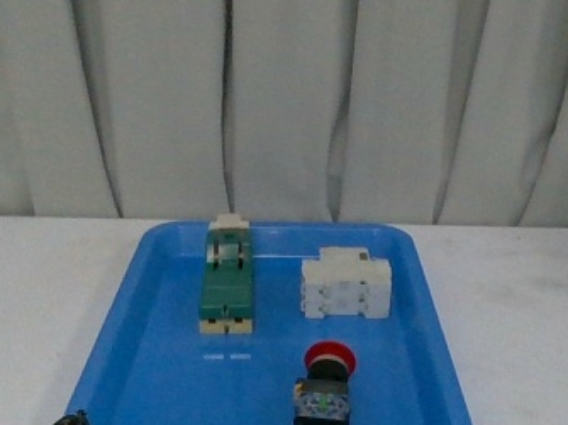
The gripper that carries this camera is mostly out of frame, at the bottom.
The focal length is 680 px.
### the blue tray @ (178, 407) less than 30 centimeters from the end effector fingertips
No

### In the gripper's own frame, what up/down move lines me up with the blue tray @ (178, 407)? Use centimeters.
Down 25.5 centimeters

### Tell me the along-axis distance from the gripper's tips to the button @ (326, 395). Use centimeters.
27.6 centimeters

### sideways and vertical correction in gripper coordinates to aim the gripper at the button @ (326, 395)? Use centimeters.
Right 1.2 centimeters, then down 22.5 centimeters

